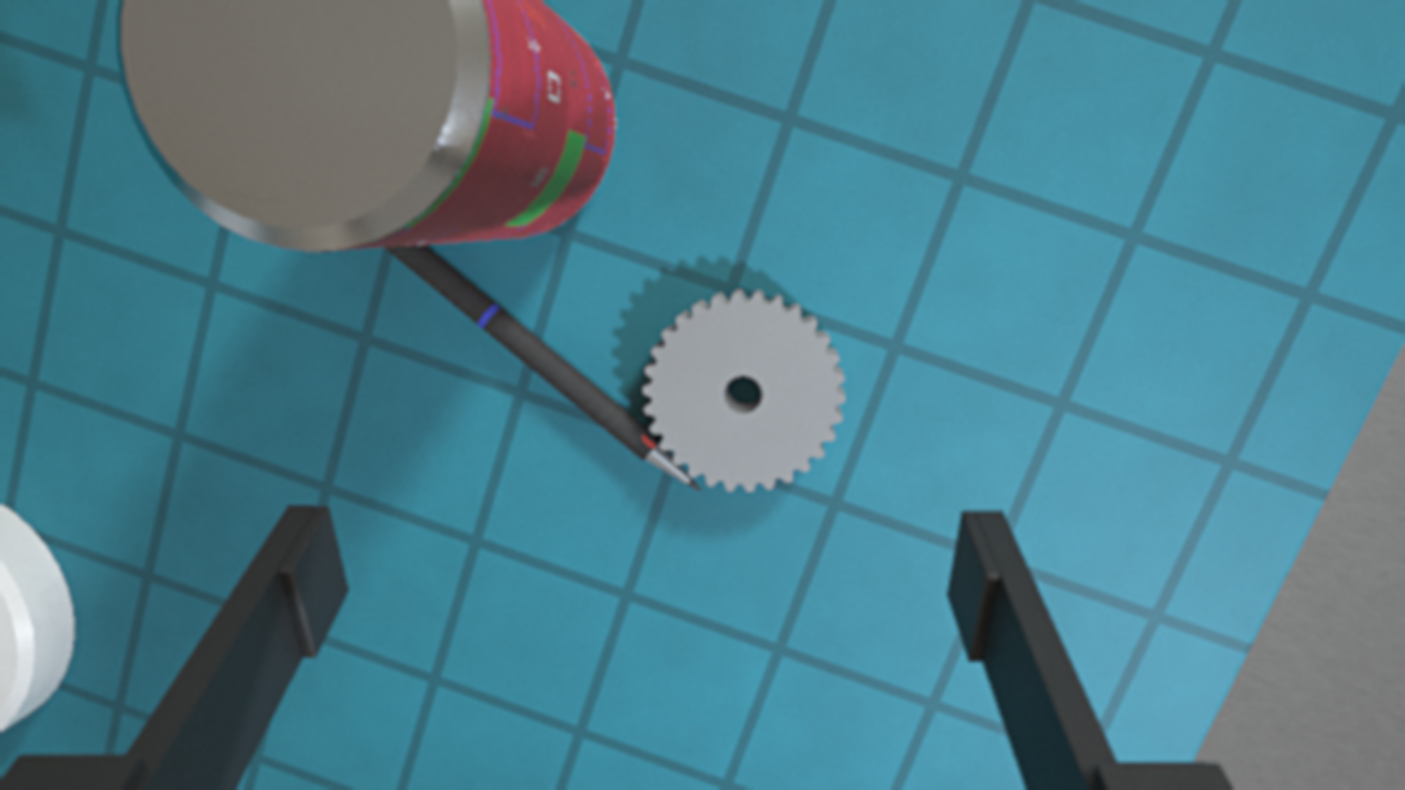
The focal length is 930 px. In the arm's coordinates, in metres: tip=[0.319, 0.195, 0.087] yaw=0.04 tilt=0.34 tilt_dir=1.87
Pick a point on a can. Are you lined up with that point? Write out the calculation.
Can: at (369, 117)
Where the gripper would land: (701, 424)
Error right in the picture ≈ -0.046 m
Error up in the picture ≈ 0.075 m
Picture right, in the arm's axes = (cos(yaw), sin(yaw)) = (cos(0.04), sin(0.04)) = (0.999, 0.040)
Picture up, in the arm's axes = (-sin(yaw), cos(yaw)) = (-0.040, 0.999)
Move = error right × picture right + error up × picture up = -0.046 × (0.999, 0.040) + 0.075 × (-0.040, 0.999) = (-0.049, 0.073) m
Target = tip + move = (0.319, 0.195) + (-0.049, 0.073) = (0.270, 0.268) m
Distance to move = √((-0.049)² + 0.073²) = 0.088 m
Lined up (within 0.02 m)? 0.088 ≥ 0.02, so no
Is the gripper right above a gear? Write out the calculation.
Gear: at (729, 424)
Where the gripper would land: (701, 424)
Error right in the picture ≈ 0.008 m
Error up in the picture ≈ 0.000 m
Picture right, in the arm's axes = (cos(yaw), sin(yaw)) = (cos(0.04), sin(0.04)) = (0.999, 0.040)
Picture up, in the arm's axes = (-sin(yaw), cos(yaw)) = (-0.040, 0.999)
Move = error right × picture right + error up × picture up = 0.008 × (0.999, 0.040) + 0.000 × (-0.040, 0.999) = (0.008, 0.000) m
Target = tip + move = (0.319, 0.195) + (0.008, 0.000) = (0.327, 0.195) m
Distance to move = √(0.008² + 0.000²) = 0.008 m
Lined up (within 0.02 m)? 0.008 < 0.02, so yes
